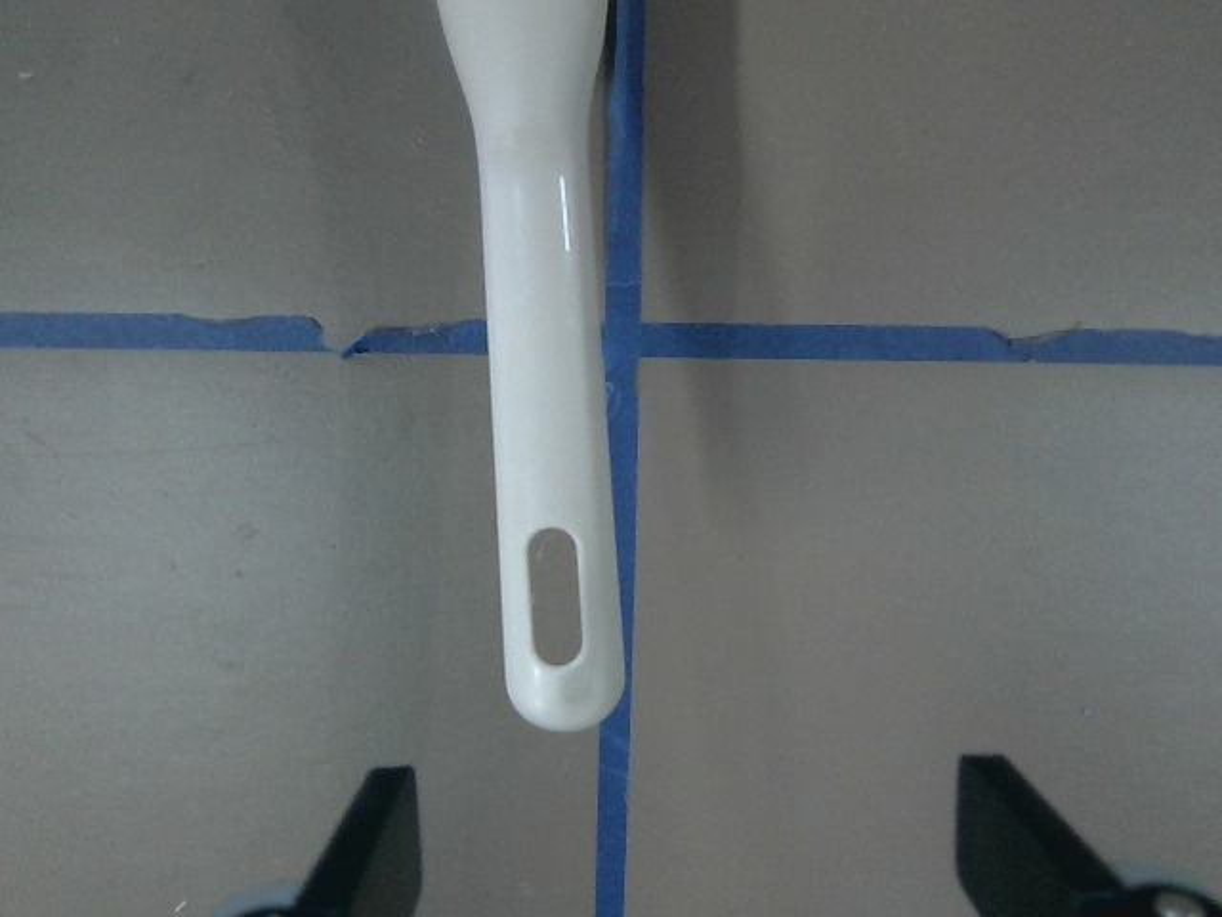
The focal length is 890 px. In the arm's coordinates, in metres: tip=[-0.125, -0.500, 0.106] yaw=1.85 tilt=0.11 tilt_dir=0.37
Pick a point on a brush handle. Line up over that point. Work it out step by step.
Brush handle: pixel (524, 52)
Where the gripper would land: (653, 577)
Error right in the image ≈ -0.026 m
Error up in the image ≈ 0.133 m
Image right, in the arm's axes = (cos(yaw), sin(yaw)) = (cos(1.85), sin(1.85)) = (-0.276, 0.961)
Image up, in the arm's axes = (-sin(yaw), cos(yaw)) = (-0.961, -0.276)
Move = error right * image right + error up * image up = -0.026 * (-0.276, 0.961) + 0.133 * (-0.961, -0.276) = (-0.121, -0.062) m
Goal = tip + move = (-0.125, -0.500) + (-0.121, -0.062) = (-0.246, -0.562) m
Distance to move = sqrt((-0.121)^2 + (-0.062)^2) = 0.136 m
Lined up to begin with (within 0.02 m)? 0.136 >= 0.02, so no
